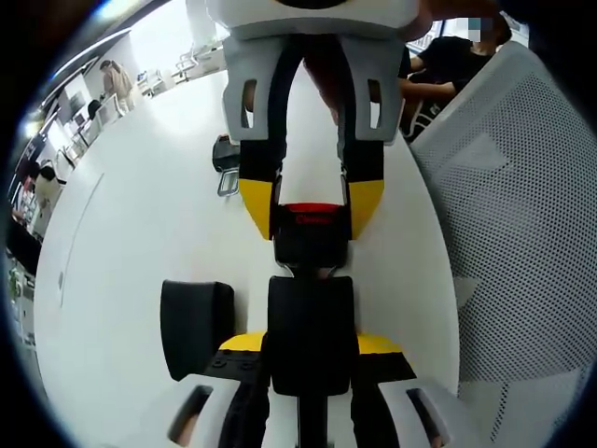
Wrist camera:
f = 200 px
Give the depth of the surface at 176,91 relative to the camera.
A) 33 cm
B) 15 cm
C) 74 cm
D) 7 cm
A)
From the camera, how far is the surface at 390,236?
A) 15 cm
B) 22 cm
A)
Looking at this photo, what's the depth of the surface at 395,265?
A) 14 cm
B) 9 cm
A)
